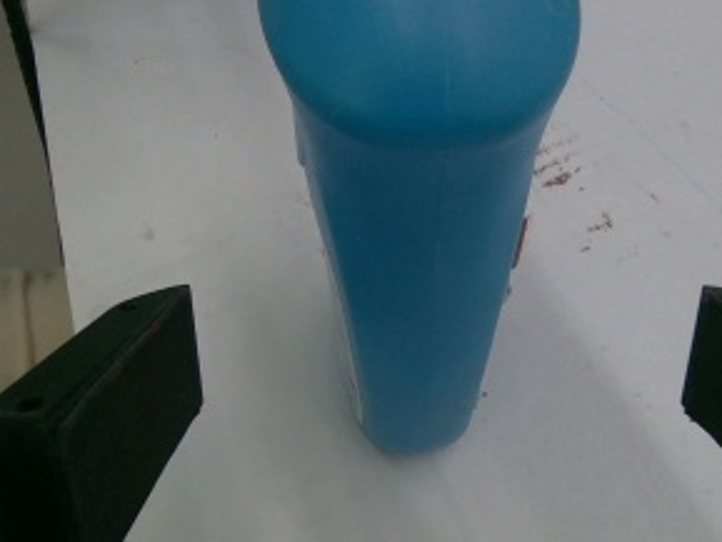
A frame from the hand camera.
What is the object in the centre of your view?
A blue plastic bottle
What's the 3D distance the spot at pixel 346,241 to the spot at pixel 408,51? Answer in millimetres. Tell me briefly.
Approximately 41 millimetres.
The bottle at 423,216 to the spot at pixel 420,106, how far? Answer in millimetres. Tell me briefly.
approx 22 millimetres
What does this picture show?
A blue plastic bottle stands on a white surface between the two black fingers of my gripper.
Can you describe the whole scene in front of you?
I'm looking down at a blue plastic bottle on a white surface that has some reddish-brown marks to the right. The black fingers of my gripper are at the left and right edges of the view, on either side of the bottle. At the far left, past the edge of the white surface, there is a grey and beige area.
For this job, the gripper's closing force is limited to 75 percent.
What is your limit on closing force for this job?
My closing force is limited to 75 percent.
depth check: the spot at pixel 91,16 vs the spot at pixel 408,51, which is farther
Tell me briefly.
That would be the spot at pixel 91,16.
